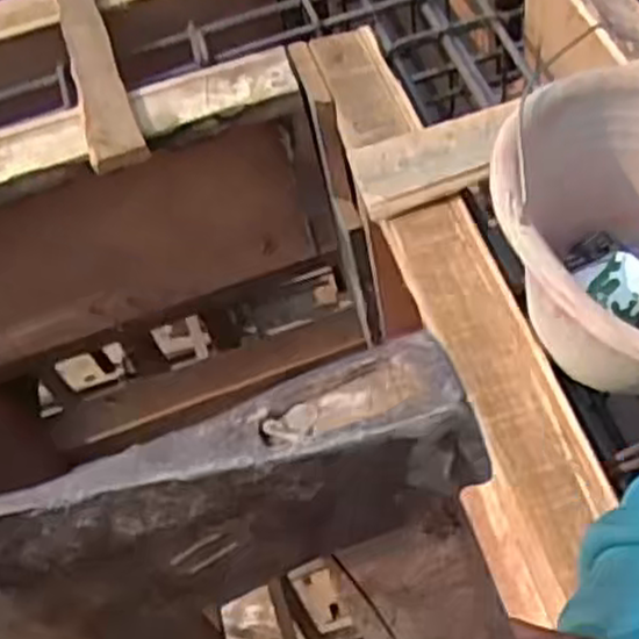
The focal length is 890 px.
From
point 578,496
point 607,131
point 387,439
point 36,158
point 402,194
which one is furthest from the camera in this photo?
point 36,158

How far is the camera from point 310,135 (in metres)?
0.99

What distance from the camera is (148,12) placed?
1070 mm

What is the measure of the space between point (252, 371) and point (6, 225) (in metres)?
0.36

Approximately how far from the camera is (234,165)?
44.64 inches

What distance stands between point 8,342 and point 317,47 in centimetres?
53.3

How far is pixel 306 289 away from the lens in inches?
47.23

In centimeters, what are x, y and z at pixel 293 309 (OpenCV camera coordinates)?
(-3.3, -1.4, 121.7)

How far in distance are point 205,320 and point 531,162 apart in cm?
60.7

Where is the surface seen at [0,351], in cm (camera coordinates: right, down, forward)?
(-38.8, 3.9, 115.9)

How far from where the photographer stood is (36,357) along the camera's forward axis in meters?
1.18

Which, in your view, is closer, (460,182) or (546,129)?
(546,129)

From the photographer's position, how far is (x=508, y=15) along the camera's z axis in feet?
3.74

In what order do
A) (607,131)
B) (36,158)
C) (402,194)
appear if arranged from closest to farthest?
(607,131) → (402,194) → (36,158)

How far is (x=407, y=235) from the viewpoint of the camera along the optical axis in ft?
2.62

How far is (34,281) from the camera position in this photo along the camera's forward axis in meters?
1.18

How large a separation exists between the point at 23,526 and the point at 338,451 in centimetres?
5.4

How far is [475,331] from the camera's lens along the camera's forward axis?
29.39 inches

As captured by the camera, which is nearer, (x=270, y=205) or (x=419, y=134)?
(x=419, y=134)

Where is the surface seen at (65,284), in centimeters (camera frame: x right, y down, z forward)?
(-32.2, -4.6, 119.7)

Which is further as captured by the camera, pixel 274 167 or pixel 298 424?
pixel 274 167

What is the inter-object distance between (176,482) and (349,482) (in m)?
0.03

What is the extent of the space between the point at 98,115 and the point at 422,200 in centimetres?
34.1
